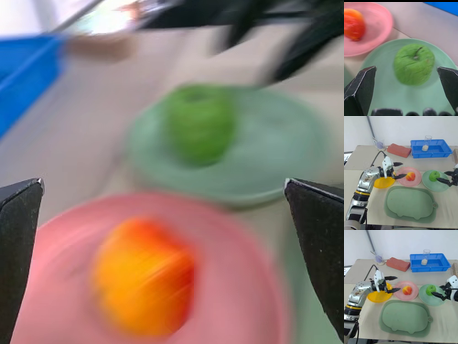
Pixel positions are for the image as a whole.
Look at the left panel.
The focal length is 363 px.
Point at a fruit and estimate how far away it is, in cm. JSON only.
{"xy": [145, 273], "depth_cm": 20.1}
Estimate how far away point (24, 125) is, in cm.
48.6
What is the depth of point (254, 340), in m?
0.206
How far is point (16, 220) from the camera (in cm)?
8.2
